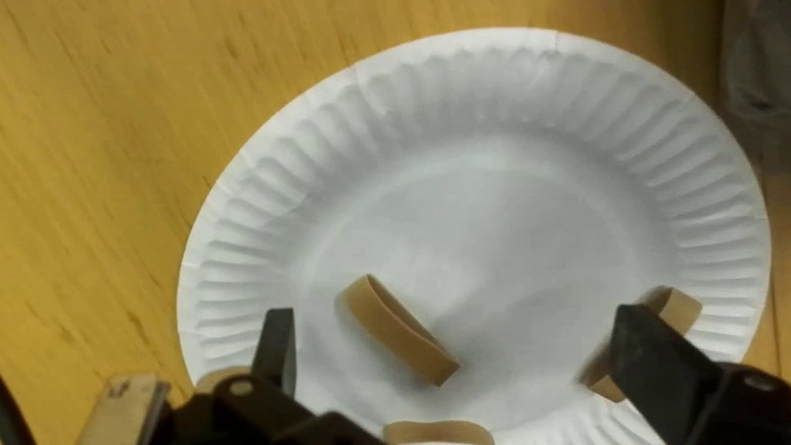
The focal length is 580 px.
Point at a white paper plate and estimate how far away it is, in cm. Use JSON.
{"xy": [496, 67], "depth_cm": 19.1}
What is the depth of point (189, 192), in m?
0.218
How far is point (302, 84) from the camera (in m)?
0.200
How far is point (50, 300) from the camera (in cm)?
24.0
